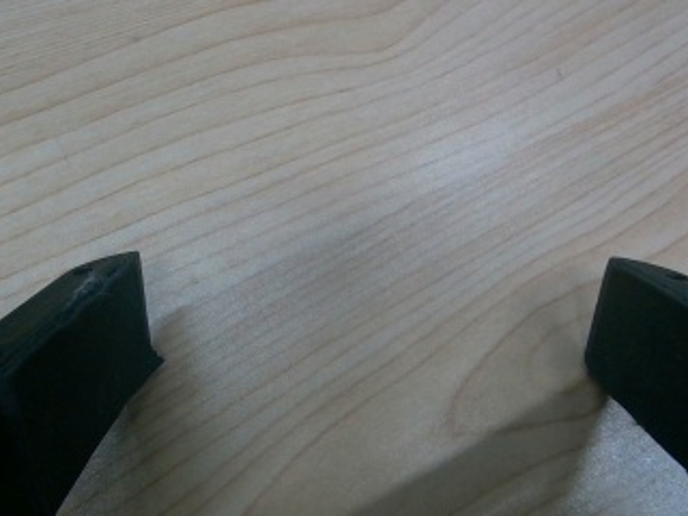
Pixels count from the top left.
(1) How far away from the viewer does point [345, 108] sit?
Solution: about 125 millimetres
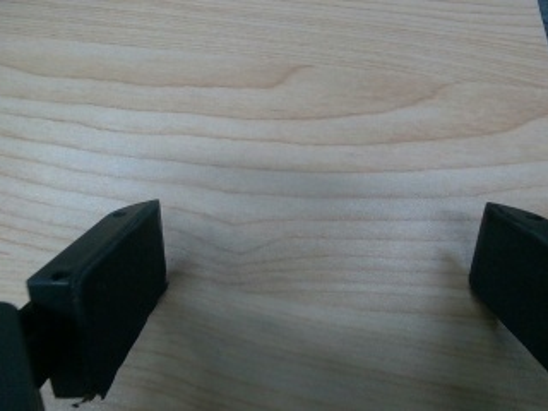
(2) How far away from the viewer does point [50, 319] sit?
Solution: about 61 millimetres
